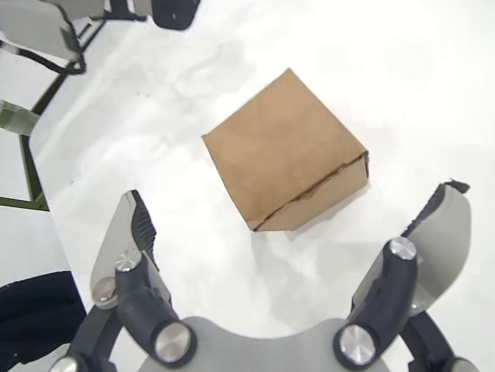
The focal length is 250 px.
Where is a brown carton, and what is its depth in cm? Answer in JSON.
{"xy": [287, 161], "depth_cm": 14.9}
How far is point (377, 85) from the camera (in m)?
0.222
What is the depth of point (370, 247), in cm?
19.8
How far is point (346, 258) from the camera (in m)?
0.204
